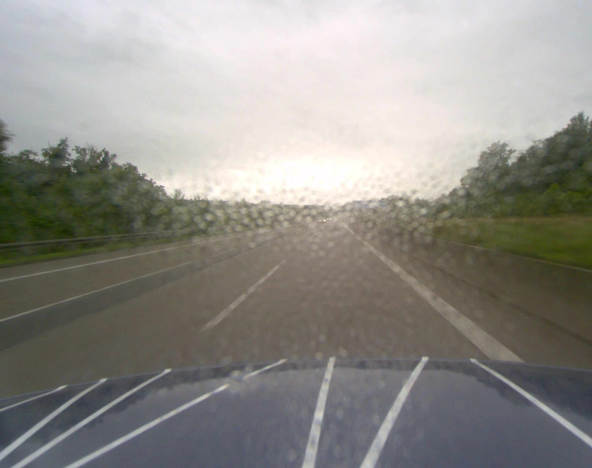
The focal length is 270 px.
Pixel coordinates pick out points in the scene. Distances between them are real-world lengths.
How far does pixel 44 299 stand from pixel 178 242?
1560 centimetres

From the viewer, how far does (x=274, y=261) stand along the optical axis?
35.7ft

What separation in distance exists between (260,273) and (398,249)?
653cm

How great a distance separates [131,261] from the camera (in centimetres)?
1299

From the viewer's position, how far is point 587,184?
33.4 m

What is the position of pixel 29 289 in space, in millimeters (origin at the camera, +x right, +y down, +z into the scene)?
(-6867, 1401, 8350)

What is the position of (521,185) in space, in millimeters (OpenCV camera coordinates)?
(49131, -10333, 52853)

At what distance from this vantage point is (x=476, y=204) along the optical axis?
193 feet

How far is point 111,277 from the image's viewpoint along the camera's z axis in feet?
31.0

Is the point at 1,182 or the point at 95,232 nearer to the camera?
the point at 1,182

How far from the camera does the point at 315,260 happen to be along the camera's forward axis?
1079 centimetres

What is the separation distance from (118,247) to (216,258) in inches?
358

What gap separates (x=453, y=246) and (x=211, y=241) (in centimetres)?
1845

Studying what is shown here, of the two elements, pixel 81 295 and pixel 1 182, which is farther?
pixel 1 182

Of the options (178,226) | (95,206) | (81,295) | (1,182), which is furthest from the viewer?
(178,226)

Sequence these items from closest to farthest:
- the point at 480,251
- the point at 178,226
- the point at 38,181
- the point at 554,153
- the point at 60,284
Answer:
the point at 480,251 → the point at 60,284 → the point at 178,226 → the point at 554,153 → the point at 38,181

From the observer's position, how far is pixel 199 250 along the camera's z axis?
52.4 ft

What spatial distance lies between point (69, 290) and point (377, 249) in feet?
36.5

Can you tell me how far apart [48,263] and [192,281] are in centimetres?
928

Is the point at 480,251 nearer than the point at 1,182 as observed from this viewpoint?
Yes

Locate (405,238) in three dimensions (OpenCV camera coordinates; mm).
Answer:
(4768, 202, 11207)

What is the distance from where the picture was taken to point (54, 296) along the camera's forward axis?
7.35 metres

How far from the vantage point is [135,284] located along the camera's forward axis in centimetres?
819
